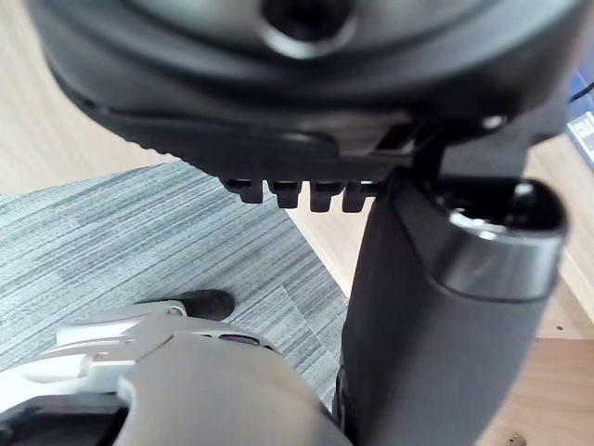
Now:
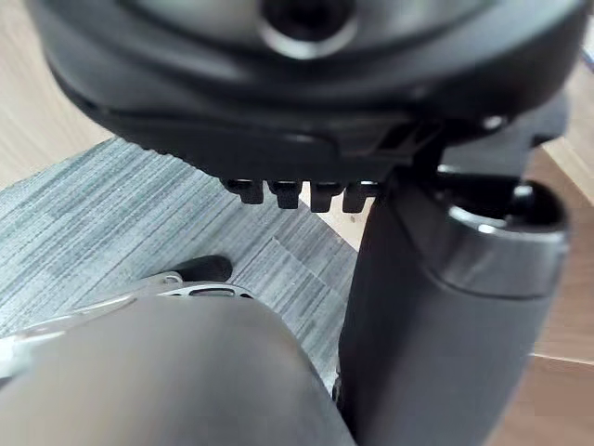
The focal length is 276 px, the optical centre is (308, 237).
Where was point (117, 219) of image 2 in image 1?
[139, 238]
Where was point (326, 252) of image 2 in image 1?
[330, 311]
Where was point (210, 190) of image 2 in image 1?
[233, 227]
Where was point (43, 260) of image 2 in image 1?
[57, 262]
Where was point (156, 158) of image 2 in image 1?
[191, 189]
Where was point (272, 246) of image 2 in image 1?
[278, 294]
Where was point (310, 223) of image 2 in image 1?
[320, 278]
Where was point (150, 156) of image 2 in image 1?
[186, 186]
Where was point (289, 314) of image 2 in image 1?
hidden
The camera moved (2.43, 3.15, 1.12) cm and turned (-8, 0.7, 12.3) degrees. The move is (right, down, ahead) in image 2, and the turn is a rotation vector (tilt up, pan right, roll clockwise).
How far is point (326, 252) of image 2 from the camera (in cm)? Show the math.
In image 1: (330, 311)
Lens distortion: small
With the camera's turn undone = (330, 311) rotated by (8, -0.7, -12.3) degrees = (337, 265)
Disparity in y = 265 − 252 = 13 px
Pixels from centre = 265 − 237 = 28 px
Depth = (focal length × move down − pixels from centre × move ahead) ÷ disparity = (276 × 3.15 − 28 × 1.12) ÷ 13 = (869.4 − 31.36) ÷ 13 = 838.04 ÷ 13 = 64.5 cm
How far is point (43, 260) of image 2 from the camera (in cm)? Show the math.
In image 1: (57, 262)
Lens distortion: small
With the camera's turn undone = (57, 262) rotated by (8, -0.7, -12.3) degrees = (62, 277)
Disparity in x = 62 − 43 = 19 px
Pixels from centre = 62 − 308 = -246 px
Depth = (focal length × move right − pixels from centre × move ahead) ÷ disparity = (276 × 2.43 − (-246) × 1.12) ÷ 19 = (670.68 − (-275.52)) ÷ 19 = 946.2 ÷ 19 = 49.8 cm
